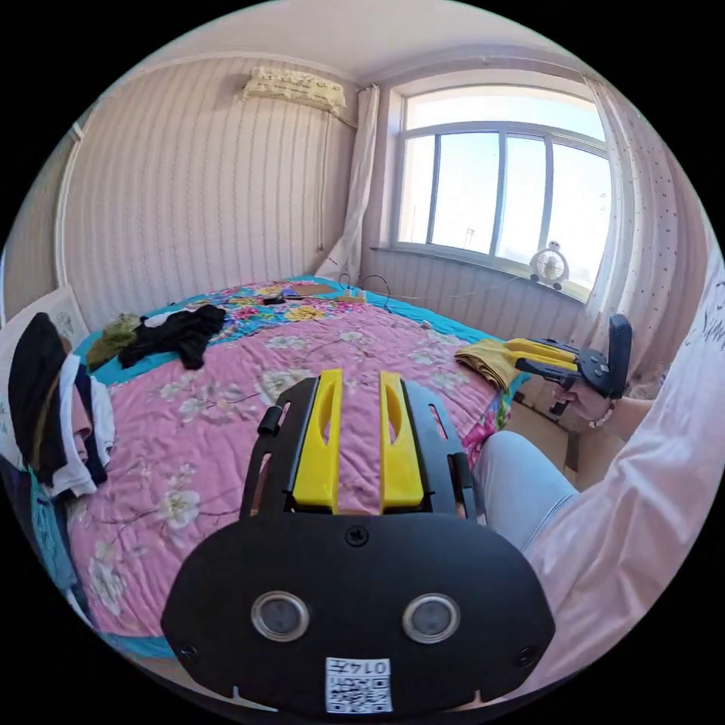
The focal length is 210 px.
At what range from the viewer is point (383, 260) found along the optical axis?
2.400 meters

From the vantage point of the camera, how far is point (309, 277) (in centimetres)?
231.5

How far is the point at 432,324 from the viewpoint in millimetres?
1287

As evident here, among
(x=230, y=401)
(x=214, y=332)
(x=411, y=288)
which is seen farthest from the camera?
(x=411, y=288)

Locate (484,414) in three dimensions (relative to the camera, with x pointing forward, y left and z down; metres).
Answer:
(0.662, -0.410, 0.157)

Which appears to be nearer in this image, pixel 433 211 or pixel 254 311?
pixel 254 311

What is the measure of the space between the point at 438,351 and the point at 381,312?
1.898 feet

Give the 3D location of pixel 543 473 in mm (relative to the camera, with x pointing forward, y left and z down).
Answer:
(356, -416, 244)

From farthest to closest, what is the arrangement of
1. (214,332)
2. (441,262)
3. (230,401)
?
(441,262) → (214,332) → (230,401)

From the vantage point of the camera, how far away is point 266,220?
1804 mm

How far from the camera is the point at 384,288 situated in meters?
2.538

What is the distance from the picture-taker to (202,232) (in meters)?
1.420

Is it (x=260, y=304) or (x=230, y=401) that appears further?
(x=260, y=304)

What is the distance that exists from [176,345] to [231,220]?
5.289 feet

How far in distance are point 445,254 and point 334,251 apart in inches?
51.42

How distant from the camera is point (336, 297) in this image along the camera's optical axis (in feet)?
5.483

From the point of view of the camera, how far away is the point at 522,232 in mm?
1365

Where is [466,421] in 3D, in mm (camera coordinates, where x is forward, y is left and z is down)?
(619, -318, 165)

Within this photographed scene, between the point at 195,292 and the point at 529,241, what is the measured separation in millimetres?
3244

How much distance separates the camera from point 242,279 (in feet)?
6.440

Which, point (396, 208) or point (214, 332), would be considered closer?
point (214, 332)

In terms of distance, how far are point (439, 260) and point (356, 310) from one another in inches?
46.21

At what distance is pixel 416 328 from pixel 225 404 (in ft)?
3.399
